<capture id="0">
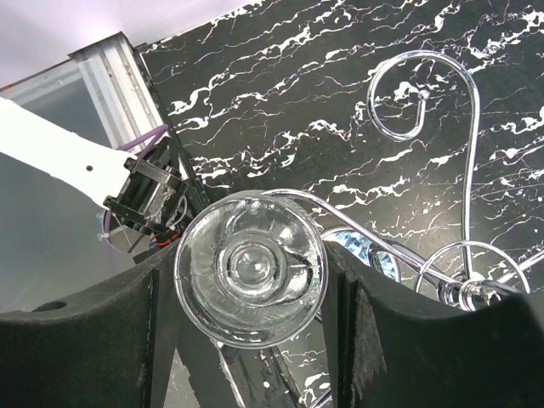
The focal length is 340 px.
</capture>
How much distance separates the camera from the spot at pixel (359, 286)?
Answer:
Approximately 9.3 cm
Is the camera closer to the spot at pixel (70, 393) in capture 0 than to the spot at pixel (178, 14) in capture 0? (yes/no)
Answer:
Yes
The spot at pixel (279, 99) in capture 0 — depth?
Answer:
Approximately 52.9 cm
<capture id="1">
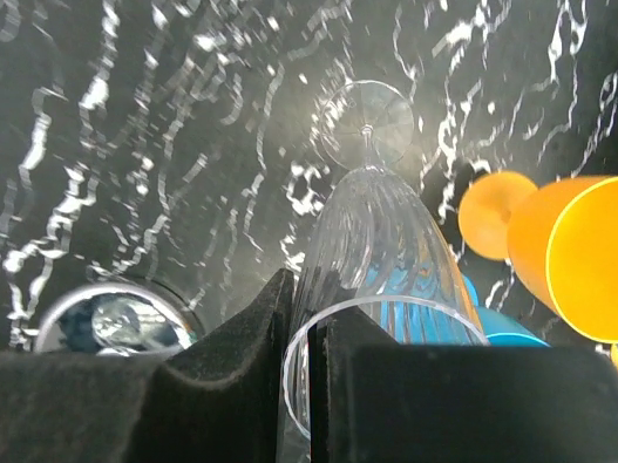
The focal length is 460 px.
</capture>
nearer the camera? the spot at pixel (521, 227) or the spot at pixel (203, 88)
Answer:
The spot at pixel (521, 227)
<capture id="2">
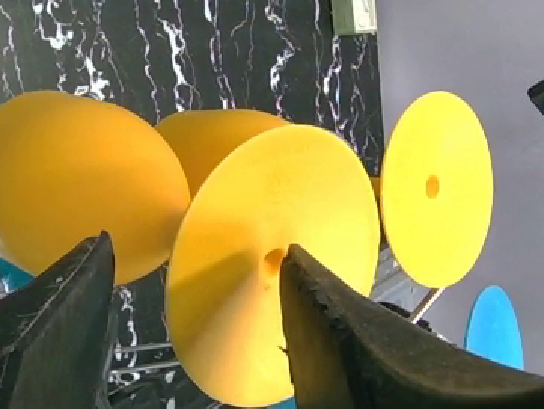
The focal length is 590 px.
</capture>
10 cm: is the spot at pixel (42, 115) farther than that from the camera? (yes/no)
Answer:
Yes
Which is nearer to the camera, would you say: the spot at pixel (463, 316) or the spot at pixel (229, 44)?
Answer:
The spot at pixel (229, 44)
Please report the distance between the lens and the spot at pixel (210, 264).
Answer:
Approximately 14.0 cm
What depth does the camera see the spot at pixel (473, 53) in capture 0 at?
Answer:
Approximately 53.6 cm
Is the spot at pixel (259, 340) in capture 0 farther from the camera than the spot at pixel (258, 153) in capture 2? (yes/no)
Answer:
No
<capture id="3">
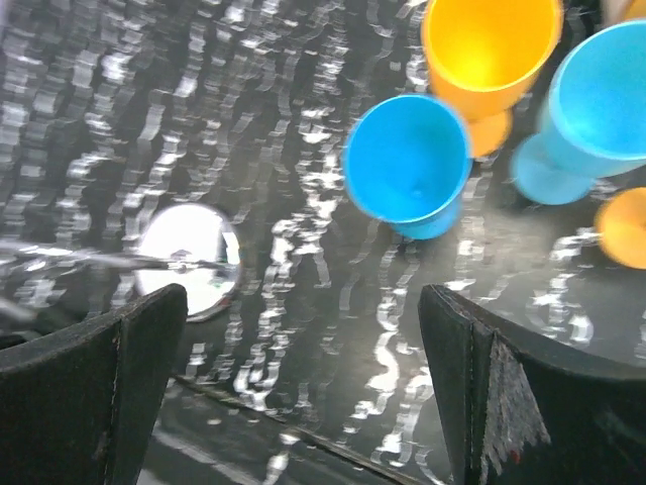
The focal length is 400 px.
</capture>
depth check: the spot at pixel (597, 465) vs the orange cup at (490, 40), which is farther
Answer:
The orange cup at (490, 40)
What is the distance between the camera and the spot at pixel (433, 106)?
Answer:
Approximately 25.7 cm
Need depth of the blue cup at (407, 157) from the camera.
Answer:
Approximately 30.7 cm
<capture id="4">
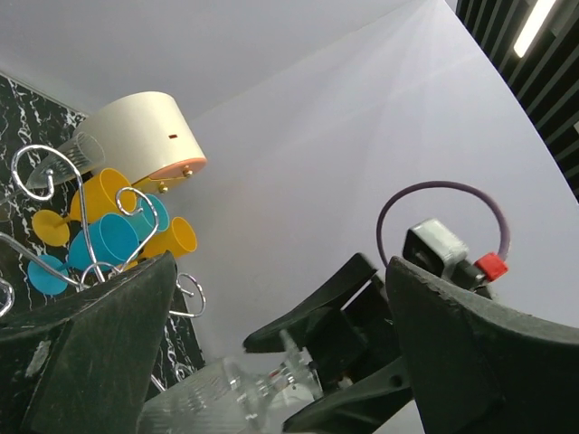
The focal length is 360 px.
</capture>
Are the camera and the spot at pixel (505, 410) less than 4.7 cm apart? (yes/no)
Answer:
No
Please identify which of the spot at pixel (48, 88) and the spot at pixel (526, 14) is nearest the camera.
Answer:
The spot at pixel (48, 88)
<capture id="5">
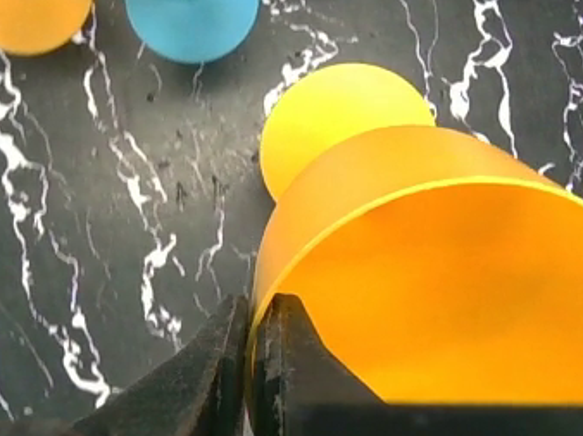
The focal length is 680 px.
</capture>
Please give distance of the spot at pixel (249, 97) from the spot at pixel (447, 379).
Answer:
Approximately 24.1 cm
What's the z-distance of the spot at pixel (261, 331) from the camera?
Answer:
Approximately 12.9 cm
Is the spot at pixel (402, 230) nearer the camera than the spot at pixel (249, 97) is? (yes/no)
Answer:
Yes
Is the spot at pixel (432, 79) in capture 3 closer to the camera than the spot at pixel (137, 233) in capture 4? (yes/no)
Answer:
Yes
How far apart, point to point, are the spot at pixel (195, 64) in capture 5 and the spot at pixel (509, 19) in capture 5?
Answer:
Approximately 18.5 cm
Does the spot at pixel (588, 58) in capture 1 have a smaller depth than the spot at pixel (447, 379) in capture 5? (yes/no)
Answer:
No
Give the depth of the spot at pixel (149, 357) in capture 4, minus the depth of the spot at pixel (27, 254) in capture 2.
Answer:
-9.5 cm
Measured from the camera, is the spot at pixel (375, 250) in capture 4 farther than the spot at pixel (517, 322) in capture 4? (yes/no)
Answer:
Yes
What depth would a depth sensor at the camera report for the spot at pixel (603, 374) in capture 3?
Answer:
Approximately 6.1 cm
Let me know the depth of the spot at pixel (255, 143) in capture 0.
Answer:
Approximately 51.7 cm
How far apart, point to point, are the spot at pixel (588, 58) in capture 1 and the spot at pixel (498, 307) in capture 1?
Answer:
Approximately 21.8 cm
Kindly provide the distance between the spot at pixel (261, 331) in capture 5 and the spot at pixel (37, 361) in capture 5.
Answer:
Approximately 28.6 cm
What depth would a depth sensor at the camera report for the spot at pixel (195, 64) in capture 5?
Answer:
Approximately 38.4 cm
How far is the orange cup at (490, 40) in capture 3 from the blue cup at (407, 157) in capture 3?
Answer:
Approximately 10.6 cm
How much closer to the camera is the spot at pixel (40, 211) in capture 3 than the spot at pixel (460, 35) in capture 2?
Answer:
27.5 cm
